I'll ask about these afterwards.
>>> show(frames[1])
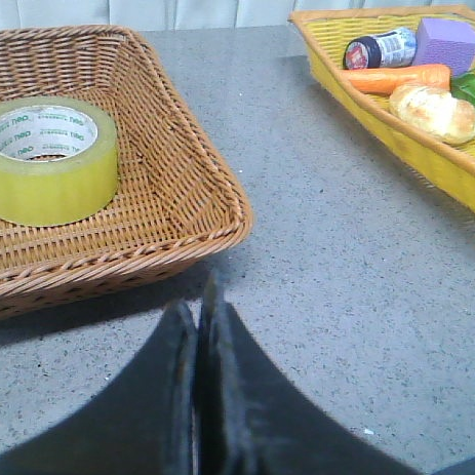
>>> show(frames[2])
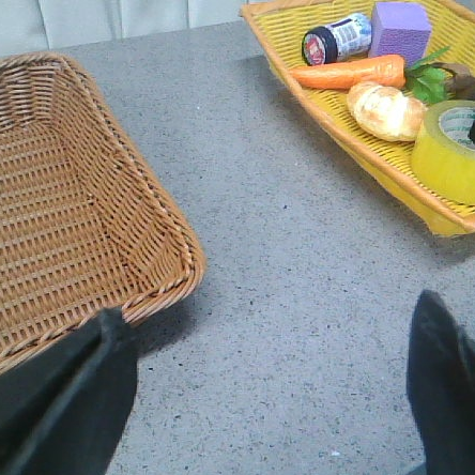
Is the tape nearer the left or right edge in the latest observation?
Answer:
right
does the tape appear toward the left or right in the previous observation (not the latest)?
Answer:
left
